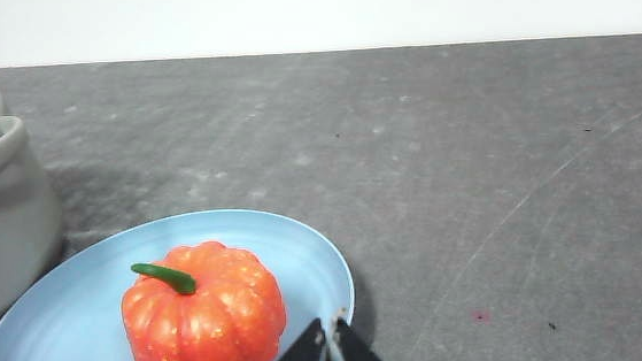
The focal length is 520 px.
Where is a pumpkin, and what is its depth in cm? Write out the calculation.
Location: (203, 321)
Opposite edges: (129, 339), (282, 297)
Size in the image = √((282 − 129)² + (339 − 297)²) = 159 px
Physical size ≈ 7.4 cm
Distance = focal length × physical size / size in the image = 520 × 7.4 / 159 = 24.2 cm
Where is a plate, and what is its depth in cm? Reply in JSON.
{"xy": [56, 360], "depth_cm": 29.3}
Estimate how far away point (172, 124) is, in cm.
57.7
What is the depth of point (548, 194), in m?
0.377
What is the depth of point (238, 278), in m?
0.249
